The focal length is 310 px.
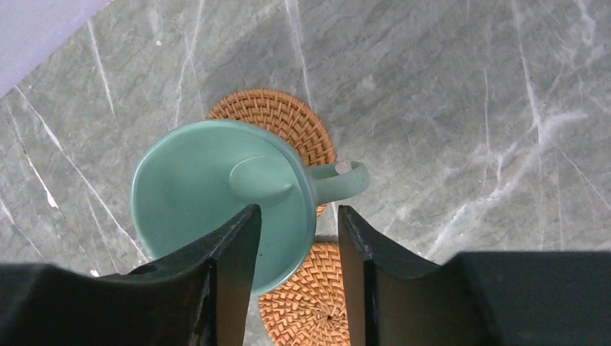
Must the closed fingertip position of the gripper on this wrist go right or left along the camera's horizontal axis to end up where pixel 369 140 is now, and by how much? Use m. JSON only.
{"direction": "right", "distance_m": 0.040}

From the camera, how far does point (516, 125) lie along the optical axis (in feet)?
0.542

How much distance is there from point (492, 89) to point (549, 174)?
55mm

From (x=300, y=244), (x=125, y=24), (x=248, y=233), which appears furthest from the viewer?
(x=125, y=24)

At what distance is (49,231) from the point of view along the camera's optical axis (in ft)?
0.899

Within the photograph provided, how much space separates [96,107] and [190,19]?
102mm

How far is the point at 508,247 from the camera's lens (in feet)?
0.589

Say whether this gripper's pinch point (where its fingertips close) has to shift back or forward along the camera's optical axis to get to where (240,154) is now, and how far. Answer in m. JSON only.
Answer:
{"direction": "forward", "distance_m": 0.032}

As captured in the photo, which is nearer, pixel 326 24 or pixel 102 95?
pixel 326 24

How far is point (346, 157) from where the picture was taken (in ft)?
0.632

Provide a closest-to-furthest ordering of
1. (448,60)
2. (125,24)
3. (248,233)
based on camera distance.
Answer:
(248,233)
(448,60)
(125,24)

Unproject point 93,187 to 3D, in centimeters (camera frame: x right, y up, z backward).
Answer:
(-17.6, -1.3, -25.0)

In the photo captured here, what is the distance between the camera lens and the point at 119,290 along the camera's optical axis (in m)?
0.044

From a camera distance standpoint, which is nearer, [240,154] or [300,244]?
[300,244]

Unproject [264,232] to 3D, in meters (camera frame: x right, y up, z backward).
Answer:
(-0.026, -0.034, -0.175)

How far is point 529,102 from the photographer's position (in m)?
0.161

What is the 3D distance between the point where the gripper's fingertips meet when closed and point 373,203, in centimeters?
6.3

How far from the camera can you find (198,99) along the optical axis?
0.685ft

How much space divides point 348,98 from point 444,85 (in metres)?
0.053

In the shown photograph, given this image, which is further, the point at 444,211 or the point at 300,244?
the point at 444,211

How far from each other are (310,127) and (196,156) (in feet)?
0.223

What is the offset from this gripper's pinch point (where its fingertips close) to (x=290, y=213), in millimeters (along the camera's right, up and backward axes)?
(-6, -5, -24)

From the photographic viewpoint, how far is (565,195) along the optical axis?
166 mm

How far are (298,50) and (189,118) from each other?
0.089 metres

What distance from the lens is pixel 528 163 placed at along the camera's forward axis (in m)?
0.168

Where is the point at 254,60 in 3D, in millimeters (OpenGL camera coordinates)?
(-35, 69, -193)

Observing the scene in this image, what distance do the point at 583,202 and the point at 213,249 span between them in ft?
0.621
